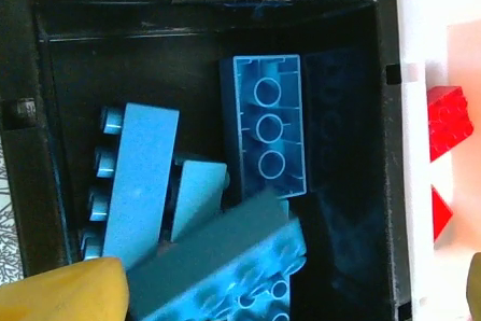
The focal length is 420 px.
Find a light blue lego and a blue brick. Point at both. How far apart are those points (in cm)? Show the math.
Light blue lego: pixel (262, 86), depth ≈ 18.5 cm
Blue brick: pixel (202, 178), depth ≈ 16.1 cm
Gap in the image plane ≈ 4.3 cm
Depth gap = 18.5 - 16.1 = 2.4 cm
Total distance = sqrt(gap in the image plane^2 + depth gap^2) = sqrt(4.3^2 + 2.4^2) = 4.9 cm
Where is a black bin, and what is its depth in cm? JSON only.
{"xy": [128, 44], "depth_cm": 17.6}
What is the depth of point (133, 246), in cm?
15.0
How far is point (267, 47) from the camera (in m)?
0.203
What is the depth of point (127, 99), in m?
0.177
